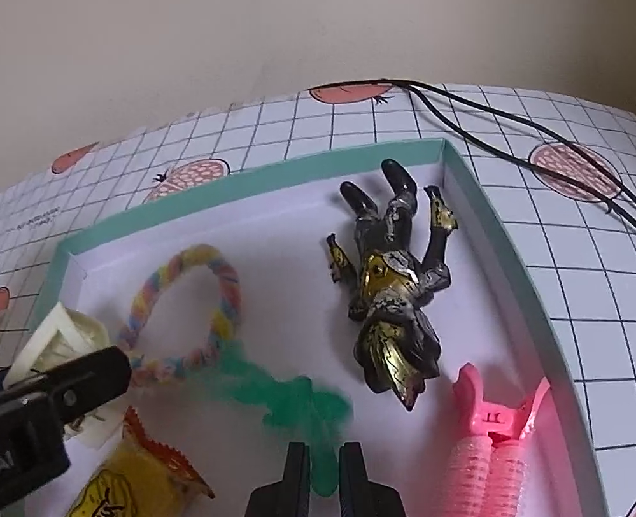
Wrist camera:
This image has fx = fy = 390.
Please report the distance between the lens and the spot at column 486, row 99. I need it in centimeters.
Depth: 27.0 centimeters.
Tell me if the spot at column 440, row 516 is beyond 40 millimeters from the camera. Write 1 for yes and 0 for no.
1
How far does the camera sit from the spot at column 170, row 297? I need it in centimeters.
Somewhere near 19.0 centimeters.
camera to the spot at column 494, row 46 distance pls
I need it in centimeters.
Roughly 30.5 centimeters from the viewpoint.
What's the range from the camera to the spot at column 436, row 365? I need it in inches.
I'd say 4.7 inches.
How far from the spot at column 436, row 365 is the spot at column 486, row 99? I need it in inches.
Estimated: 9.5 inches.
